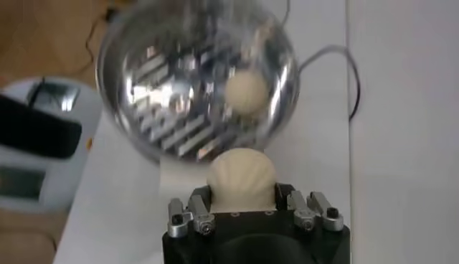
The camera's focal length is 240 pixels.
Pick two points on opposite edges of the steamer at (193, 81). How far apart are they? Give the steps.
Real size: about 29.2 cm
Edge pixels: (97, 81), (299, 81)
Size in the image = 299 - 97 = 202 px
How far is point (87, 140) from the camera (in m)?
0.990
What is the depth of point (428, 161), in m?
0.610
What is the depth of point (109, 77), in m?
0.350
